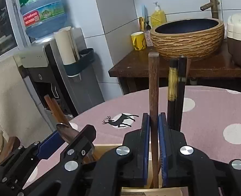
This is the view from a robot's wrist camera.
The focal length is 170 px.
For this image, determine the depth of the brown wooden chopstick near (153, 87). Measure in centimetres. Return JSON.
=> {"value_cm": 10.9}
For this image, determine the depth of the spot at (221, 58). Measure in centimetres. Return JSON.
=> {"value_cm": 64.0}
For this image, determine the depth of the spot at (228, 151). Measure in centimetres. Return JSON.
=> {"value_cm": 29.8}
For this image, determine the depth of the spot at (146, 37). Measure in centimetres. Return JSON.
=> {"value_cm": 99.8}
